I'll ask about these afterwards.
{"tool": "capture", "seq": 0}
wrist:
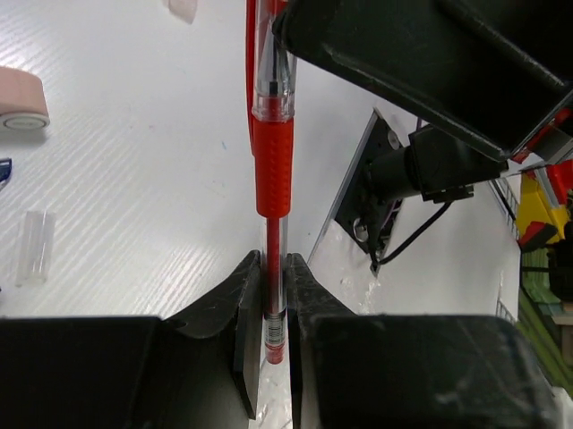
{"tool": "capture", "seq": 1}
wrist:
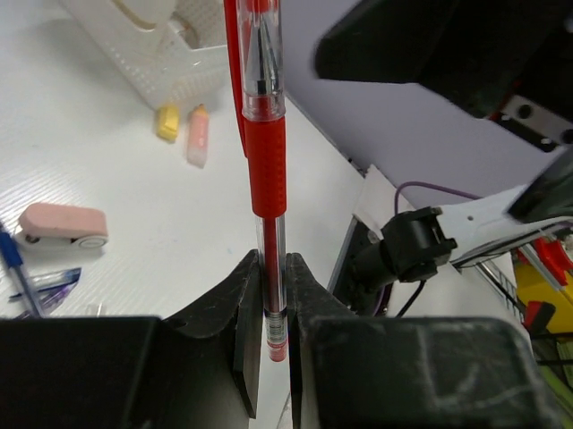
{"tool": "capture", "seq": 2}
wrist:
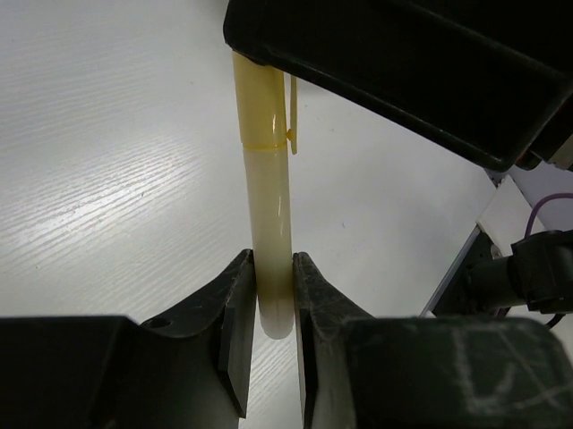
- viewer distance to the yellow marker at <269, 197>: 11 centimeters.
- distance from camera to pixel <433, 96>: 8 centimeters.
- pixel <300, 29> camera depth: 8 centimeters.
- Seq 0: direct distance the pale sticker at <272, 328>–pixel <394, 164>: 32 centimeters.
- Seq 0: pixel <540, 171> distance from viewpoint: 117 centimeters.
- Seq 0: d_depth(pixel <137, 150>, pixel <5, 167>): 6 centimeters.
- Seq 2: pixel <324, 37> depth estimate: 8 centimeters.
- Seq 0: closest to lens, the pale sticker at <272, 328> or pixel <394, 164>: The pale sticker at <272, 328>.
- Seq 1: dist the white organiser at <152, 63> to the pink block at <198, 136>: 10 centimeters.
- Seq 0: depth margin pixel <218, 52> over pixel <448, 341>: 30 centimeters.
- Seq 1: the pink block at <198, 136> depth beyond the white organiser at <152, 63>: 6 centimeters.
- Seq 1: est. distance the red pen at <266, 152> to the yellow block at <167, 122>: 37 centimeters.
